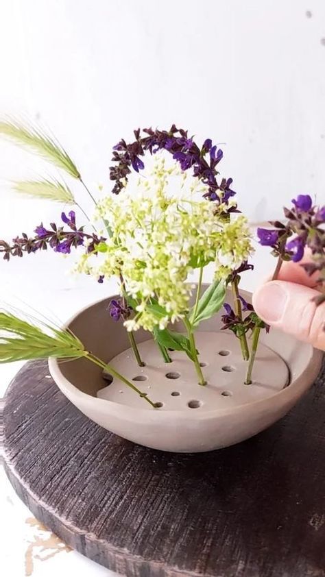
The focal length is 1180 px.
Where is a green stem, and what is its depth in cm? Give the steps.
Location: (131, 332)
Edges: (120, 273), (139, 366)
Span in the image = sqrt((139 - 120)^2 + (366 - 273)^2) = 95 px
True span ≈ 5.9 cm
Distance from the camera = focal length * true span / span in the image = 1180 * 5.9 / 95 = 73.3 cm
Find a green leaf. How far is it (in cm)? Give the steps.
Location: (208, 303)
Edges: (192, 327), (223, 281)
Span in the image = sqrt((223 - 192)^2 + (327 - 281)^2) = 55 px
True span ≈ 3.2 cm
Distance from the camera = focal length * true span / span in the image = 1180 * 3.2 / 55 = 68.7 cm
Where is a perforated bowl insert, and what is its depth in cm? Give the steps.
Location: (186, 376)
Edges: (103, 382), (288, 371)
Span in the image = sqrt((288 - 103)^2 + (382 - 371)^2) = 185 px
True span ≈ 11.2 cm
Distance from the camera = focal length * true span / span in the image = 1180 * 11.2 / 185 = 71.4 cm
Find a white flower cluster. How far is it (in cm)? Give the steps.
Location: (164, 244)
Edges: (125, 323), (207, 201)
Span in the image = sqrt((207 - 125)^2 + (323 - 201)^2) = 147 px
True span ≈ 7.8 cm
Distance from the camera = focal length * true span / span in the image = 1180 * 7.8 / 147 = 62.6 cm
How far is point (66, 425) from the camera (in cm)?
72.3
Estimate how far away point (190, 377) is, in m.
0.713
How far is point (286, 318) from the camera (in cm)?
64.3
